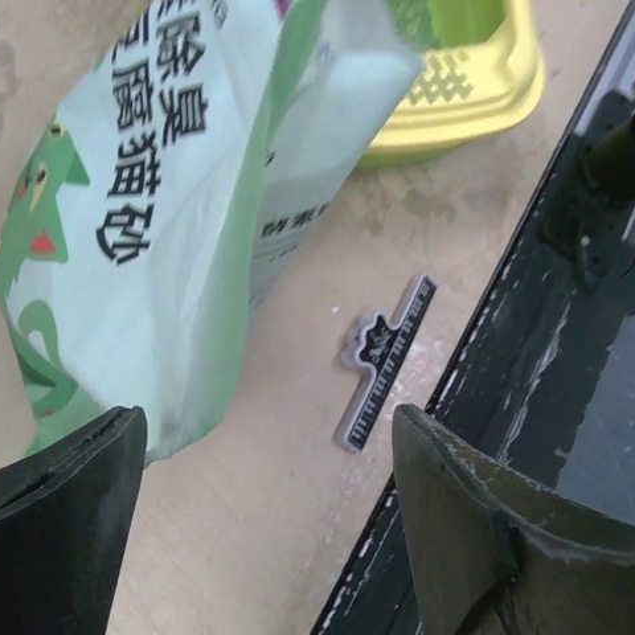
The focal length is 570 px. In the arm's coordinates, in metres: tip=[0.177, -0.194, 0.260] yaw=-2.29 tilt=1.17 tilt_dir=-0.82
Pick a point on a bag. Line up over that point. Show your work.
Bag: pixel (208, 135)
Going straight down, the gripper lands at: (200, 476)
Offset right in the picture: about -0.017 m
Offset up in the picture: about 0.112 m
Picture right, in the arm's axes = (cos(yaw), sin(yaw)) = (cos(-2.29), sin(-2.29)) = (-0.659, -0.752)
Picture up, in the arm's axes = (-sin(yaw), cos(yaw)) = (0.752, -0.659)
Move = offset right * picture right + offset up * picture up = -0.017 * (-0.659, -0.752) + 0.112 * (0.752, -0.659) = (0.095, -0.061) m
Goal = tip + move = (0.177, -0.194) + (0.095, -0.061) = (0.272, -0.255) m
Length of the move = sqrt(0.095^2 + (-0.061)^2) = 0.113 m
Lined up before the move (within 0.02 m)? 0.113 >= 0.02, so no
